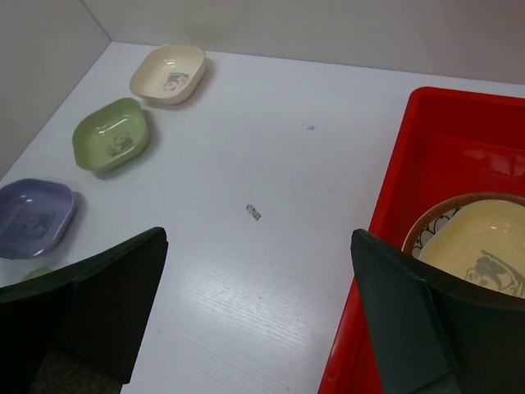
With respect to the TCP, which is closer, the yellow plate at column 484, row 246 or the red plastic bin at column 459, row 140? the yellow plate
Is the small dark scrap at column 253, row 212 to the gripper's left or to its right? left
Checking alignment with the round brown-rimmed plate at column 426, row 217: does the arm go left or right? right
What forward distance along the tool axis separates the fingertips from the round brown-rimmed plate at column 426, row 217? 13.9 cm
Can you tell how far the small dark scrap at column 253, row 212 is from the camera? 47.5 cm
